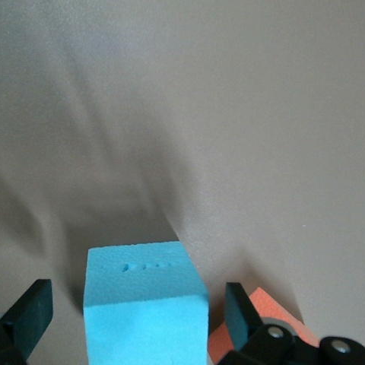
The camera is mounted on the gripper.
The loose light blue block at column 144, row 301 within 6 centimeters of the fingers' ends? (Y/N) Y
